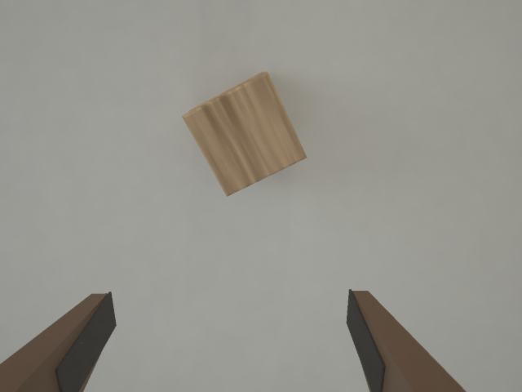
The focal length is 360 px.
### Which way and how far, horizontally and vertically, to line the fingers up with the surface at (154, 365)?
7cm left, 13cm down.

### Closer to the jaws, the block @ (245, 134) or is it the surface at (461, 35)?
The block @ (245, 134).

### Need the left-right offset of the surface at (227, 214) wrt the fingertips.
1cm left.

